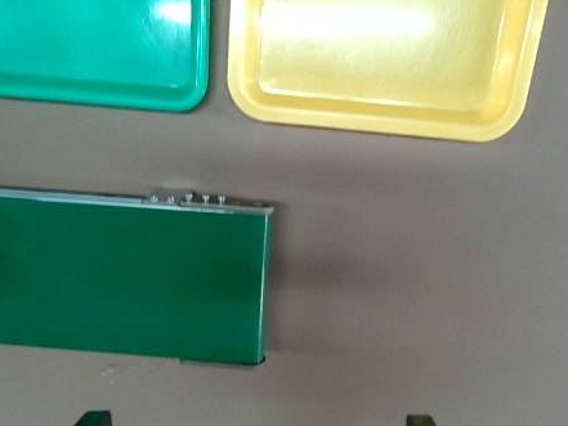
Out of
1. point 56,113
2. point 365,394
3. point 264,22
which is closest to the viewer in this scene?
point 264,22

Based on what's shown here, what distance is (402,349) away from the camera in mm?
536

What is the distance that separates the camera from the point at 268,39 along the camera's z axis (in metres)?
0.466

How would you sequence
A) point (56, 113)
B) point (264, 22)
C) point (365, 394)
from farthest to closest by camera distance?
point (365, 394)
point (56, 113)
point (264, 22)

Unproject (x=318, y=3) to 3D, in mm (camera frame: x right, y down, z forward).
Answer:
(31, -187, 456)

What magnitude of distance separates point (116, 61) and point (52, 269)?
0.203 m

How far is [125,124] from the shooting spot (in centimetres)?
49.4

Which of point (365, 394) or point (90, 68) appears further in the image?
point (365, 394)

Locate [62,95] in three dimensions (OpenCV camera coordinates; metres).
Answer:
(-0.203, -0.107, 0.468)

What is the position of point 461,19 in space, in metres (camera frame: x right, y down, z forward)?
(0.159, -0.172, 0.452)

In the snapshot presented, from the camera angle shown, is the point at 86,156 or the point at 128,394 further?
the point at 128,394

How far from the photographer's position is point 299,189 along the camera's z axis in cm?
50.0

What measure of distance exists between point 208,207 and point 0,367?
0.347 meters

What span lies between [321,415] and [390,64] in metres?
0.388

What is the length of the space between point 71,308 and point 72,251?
57 mm

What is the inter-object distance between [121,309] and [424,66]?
1.184 feet

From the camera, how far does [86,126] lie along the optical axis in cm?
49.8

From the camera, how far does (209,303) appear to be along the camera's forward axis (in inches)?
18.19

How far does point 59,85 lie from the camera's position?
47.3cm

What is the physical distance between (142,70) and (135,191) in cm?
11.7

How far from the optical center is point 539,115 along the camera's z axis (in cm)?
46.8

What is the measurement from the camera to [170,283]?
458 mm

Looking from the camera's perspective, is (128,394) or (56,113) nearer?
(56,113)
